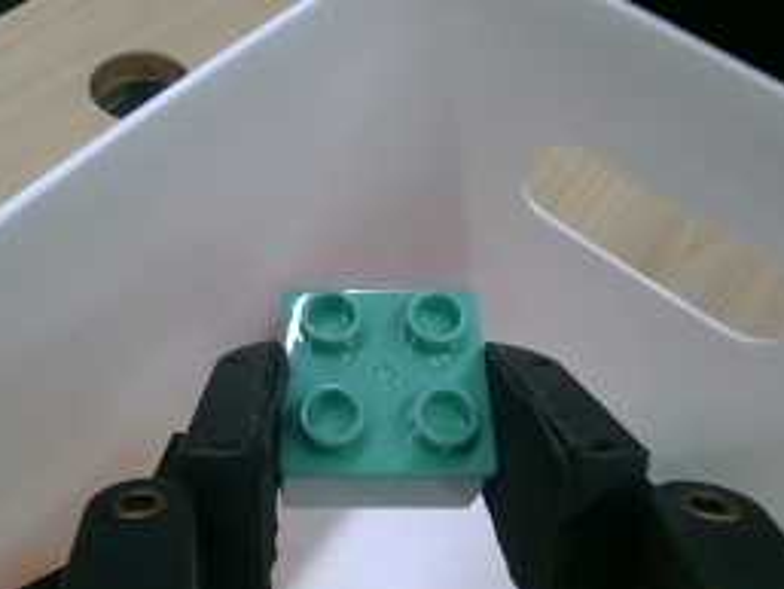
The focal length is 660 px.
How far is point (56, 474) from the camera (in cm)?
16.4
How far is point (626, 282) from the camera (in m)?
0.195
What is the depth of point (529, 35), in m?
0.161
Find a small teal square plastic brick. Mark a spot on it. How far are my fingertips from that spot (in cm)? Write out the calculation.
Where the fingertips would meet: pixel (382, 410), depth ≈ 11.4 cm
Small teal square plastic brick: pixel (385, 419), depth ≈ 8.8 cm
Forward = object depth − fingertip depth = 8.8 − 11.4 = -2.6 cm
Right of the fingertips ≈ -0.2 cm
Down from the fingertips ≈ 0.0 cm
Distance = √(forward² + right² + down²) = √((-2.6)² + (-0.2)² + 0.0²) = 2.6 cm
